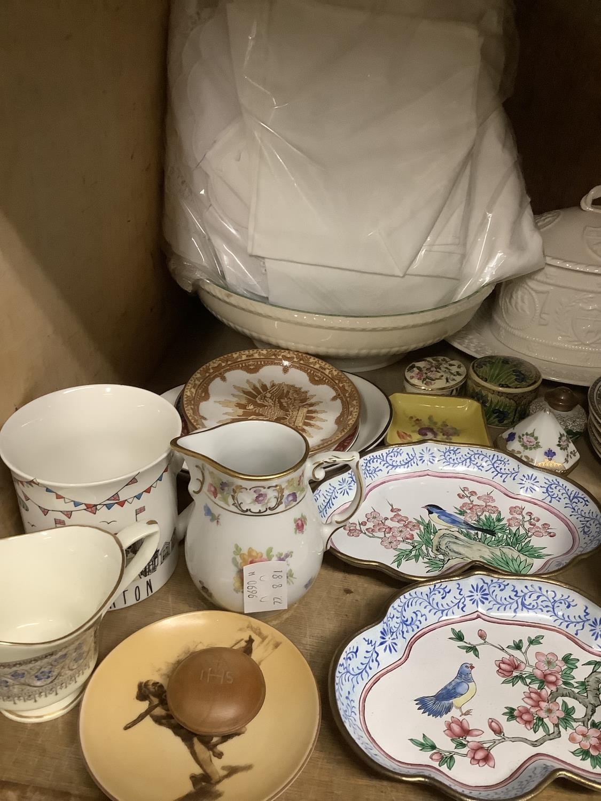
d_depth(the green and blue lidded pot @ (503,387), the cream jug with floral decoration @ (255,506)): 178 millimetres
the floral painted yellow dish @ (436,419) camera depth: 738 millimetres
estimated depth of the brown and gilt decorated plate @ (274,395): 730 millimetres
